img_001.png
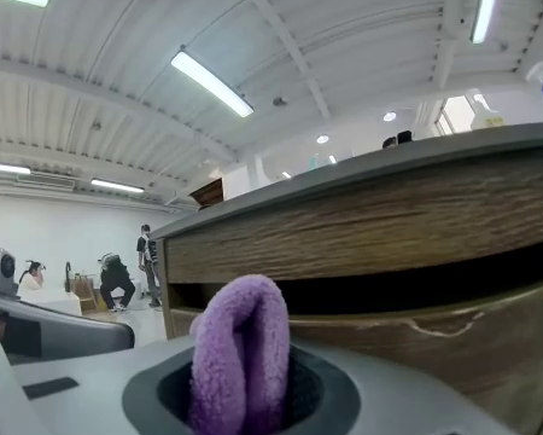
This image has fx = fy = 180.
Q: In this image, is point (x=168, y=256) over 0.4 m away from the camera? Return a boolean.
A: False
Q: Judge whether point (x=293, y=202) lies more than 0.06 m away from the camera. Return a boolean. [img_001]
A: True
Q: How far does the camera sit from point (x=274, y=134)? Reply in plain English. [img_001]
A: Relative to the camera, point (x=274, y=134) sits at a depth of 3.2 m.
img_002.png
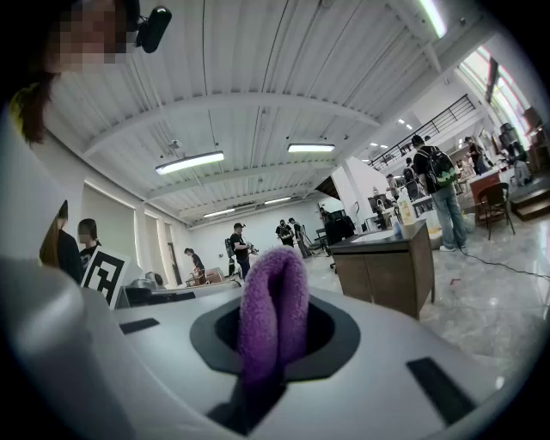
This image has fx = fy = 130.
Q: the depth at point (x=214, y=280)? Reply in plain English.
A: The picture puts point (x=214, y=280) at a depth of 3.7 m.
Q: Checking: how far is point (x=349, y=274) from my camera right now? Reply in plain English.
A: In camera coordinates, point (x=349, y=274) has a depth of 1.1 m.
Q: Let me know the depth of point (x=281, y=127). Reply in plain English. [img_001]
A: The camera depth at point (x=281, y=127) is 3.1 m.
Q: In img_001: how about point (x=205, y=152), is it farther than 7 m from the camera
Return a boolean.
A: False
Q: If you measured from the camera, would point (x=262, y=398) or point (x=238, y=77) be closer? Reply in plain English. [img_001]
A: Measured from the camera, the closer of point (x=262, y=398) and point (x=238, y=77) is point (x=262, y=398).
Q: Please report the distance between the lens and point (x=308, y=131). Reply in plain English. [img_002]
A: Point (x=308, y=131) sits 2.4 m from the camera.
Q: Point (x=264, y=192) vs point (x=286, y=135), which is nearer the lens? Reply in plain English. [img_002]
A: Comparing point (x=264, y=192) and point (x=286, y=135), the smaller distance from the camera belongs to point (x=286, y=135).
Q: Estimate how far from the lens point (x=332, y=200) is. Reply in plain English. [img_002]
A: The estimated depth of point (x=332, y=200) from the camera is 5.7 m.
